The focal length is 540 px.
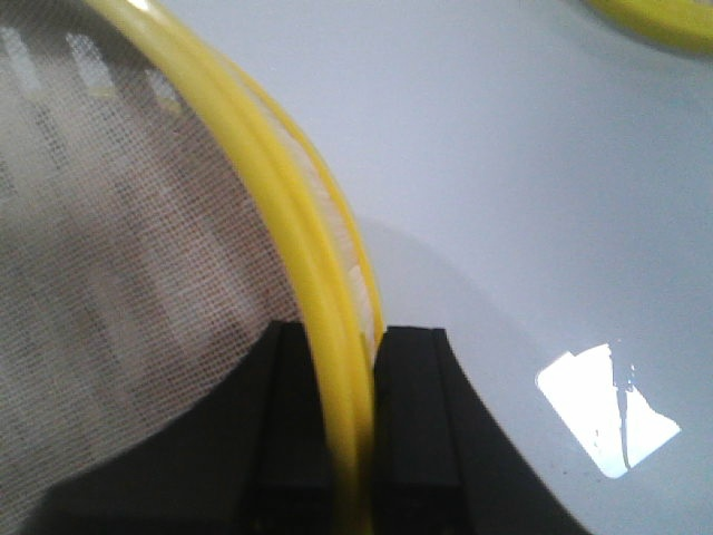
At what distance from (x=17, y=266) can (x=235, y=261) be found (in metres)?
0.066

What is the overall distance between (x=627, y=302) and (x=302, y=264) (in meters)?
0.222

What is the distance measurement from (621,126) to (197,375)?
23.5 centimetres

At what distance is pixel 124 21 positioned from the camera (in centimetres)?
9.8

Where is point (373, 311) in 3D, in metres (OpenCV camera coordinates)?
(0.007, 0.029, 0.226)

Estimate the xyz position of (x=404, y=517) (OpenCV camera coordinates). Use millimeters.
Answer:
(6, 36, 72)

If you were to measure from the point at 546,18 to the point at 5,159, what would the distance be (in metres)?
0.255

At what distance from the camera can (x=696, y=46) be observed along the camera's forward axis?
279 mm

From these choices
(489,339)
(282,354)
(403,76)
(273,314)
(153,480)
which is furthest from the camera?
(403,76)

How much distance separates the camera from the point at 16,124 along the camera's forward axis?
0.514 feet

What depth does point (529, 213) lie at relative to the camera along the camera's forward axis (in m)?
0.269

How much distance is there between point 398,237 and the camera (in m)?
0.269

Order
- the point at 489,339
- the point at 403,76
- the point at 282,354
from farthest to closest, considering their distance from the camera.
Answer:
the point at 403,76 → the point at 489,339 → the point at 282,354

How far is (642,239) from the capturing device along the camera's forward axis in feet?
0.871

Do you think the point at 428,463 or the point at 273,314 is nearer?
the point at 428,463

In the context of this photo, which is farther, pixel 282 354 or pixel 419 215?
pixel 419 215

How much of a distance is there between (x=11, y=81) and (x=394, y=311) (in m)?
0.176

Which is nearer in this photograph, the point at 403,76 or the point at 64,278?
the point at 64,278

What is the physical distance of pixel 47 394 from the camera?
15.8 cm

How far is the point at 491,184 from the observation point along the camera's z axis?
272 mm

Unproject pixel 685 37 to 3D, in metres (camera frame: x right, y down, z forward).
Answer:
(0.166, -0.104, 0.278)

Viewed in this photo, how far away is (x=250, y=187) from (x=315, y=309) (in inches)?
0.91

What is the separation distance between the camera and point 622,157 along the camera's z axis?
0.894 feet
